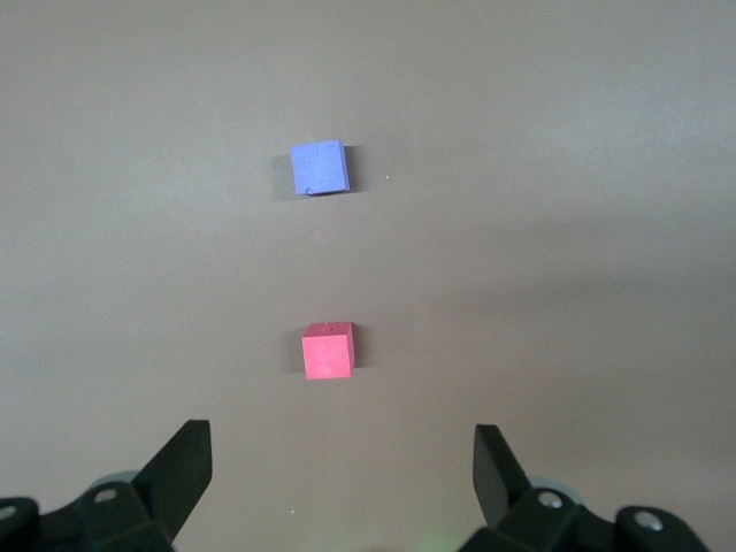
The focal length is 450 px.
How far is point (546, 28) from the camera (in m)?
0.55
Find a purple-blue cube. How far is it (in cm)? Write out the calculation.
Location: (320, 167)
Opposite edges: (293, 171), (345, 164)
Apparent size = √((345 − 293)² + (171 − 164)²) = 52 px
Physical size ≈ 6.5 cm
Depth = focal length × physical size ÷ apparent size = 450 × 6.5 ÷ 52 = 56.2 cm
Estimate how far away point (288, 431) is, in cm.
67.3
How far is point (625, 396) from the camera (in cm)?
63.7
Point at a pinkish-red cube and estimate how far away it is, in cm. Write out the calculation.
Location: (328, 339)
Opposite edges: (326, 322), (329, 377)
Apparent size = √((329 − 326)² + (377 − 322)²) = 55 px
Physical size ≈ 7.6 cm
Depth = focal length × physical size ÷ apparent size = 450 × 7.6 ÷ 55 = 62.2 cm
